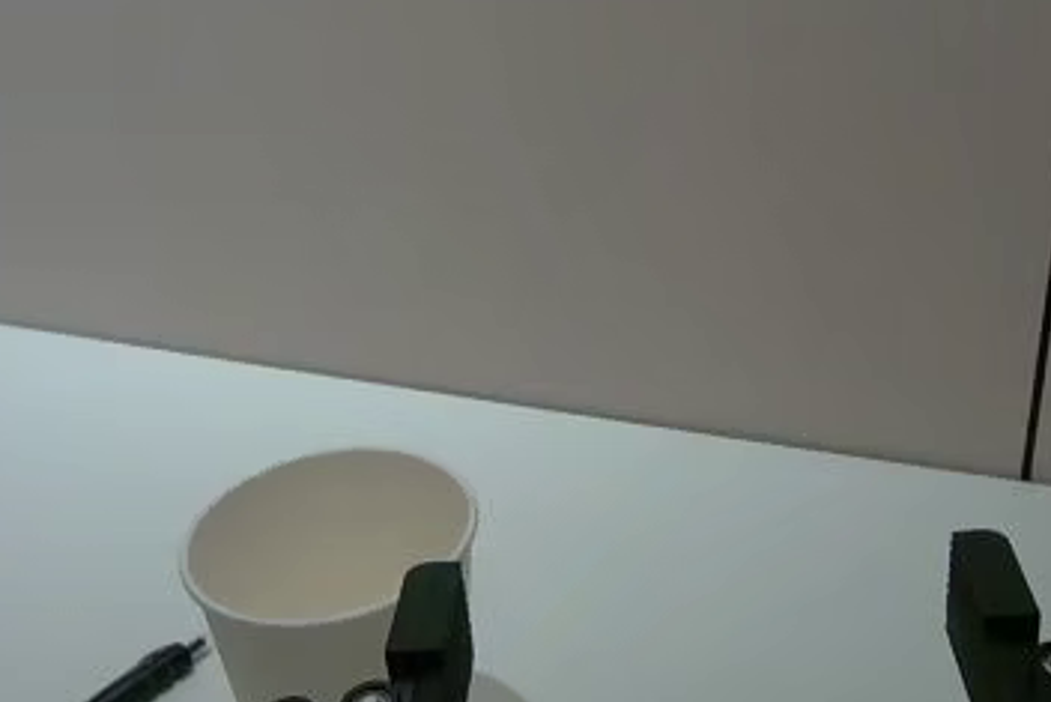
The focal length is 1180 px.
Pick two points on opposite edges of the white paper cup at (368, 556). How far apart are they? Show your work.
Physical span ≈ 8.3 cm
Edge pixels: (209, 626), (475, 510)
Span in the image = √((475 − 209)² + (626 − 510)²) = 290 px
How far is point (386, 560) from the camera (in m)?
0.397
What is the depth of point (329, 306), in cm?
64.6
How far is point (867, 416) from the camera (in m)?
0.580
